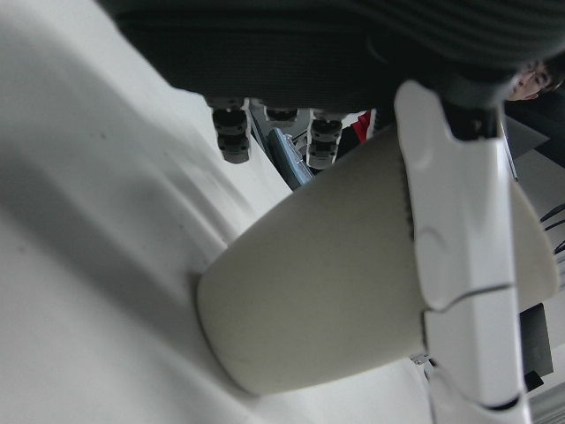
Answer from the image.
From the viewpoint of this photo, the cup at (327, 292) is 11.2 cm away.
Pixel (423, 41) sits 6.5 cm from the camera.
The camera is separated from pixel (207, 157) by 27.4 cm.
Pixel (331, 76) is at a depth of 8.4 cm.
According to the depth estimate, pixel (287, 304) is 11.7 cm from the camera.
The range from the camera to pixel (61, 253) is 10.3 cm.
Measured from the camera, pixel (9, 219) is 9.4 cm away.
